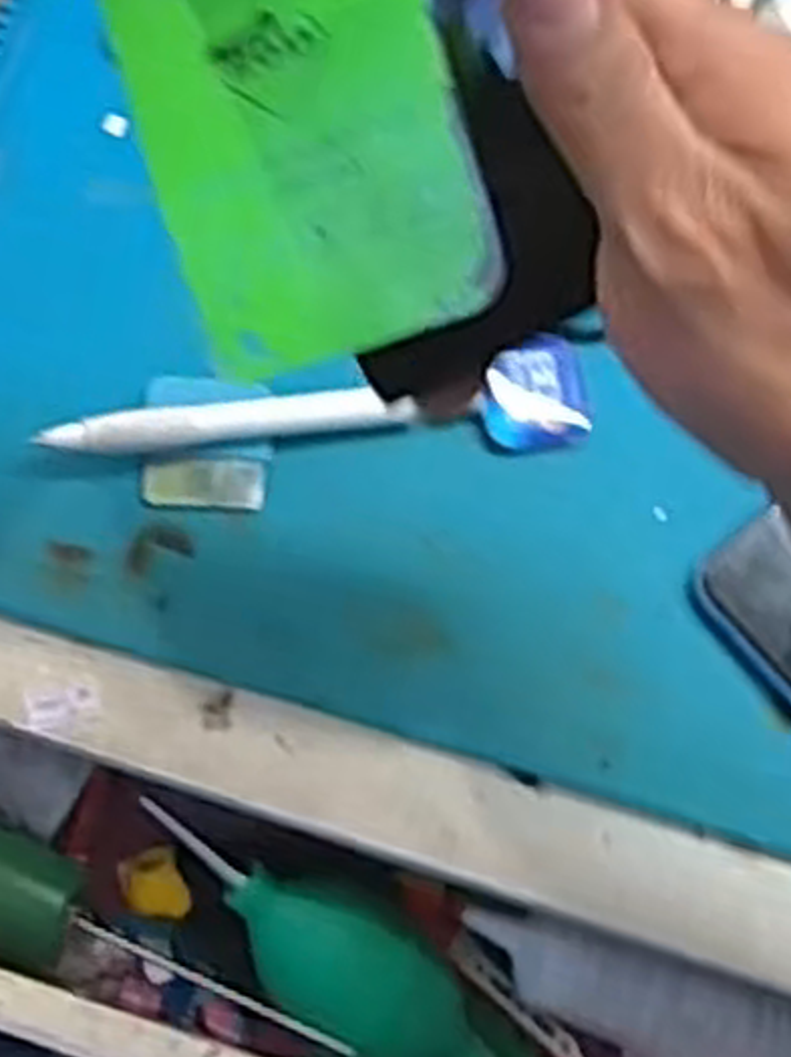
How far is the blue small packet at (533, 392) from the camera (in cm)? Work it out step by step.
Opposite edges: (474, 408), (592, 408)
True span ~ 3.7 cm
Span in the image = 592 - 474 = 118 px
Focal length ~ 1490 px
Distance = focal length * true span / span in the image = 1490 * 3.7 / 118 = 46.7 cm
